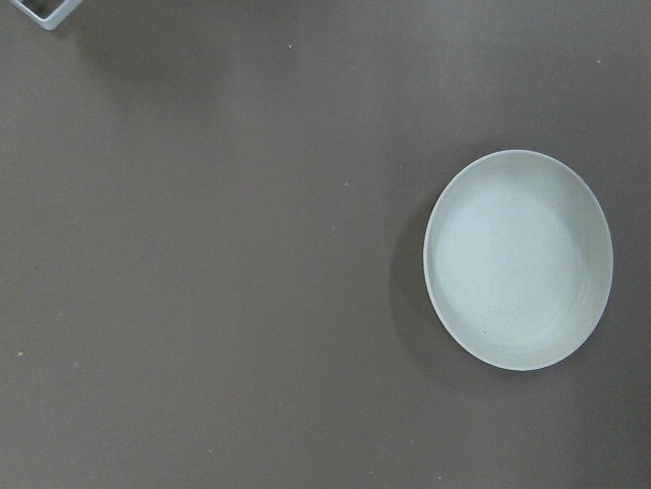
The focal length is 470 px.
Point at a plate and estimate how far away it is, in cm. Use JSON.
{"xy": [519, 260], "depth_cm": 45.6}
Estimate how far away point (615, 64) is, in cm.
50.1
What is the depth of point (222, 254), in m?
0.38
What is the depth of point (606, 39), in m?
0.50
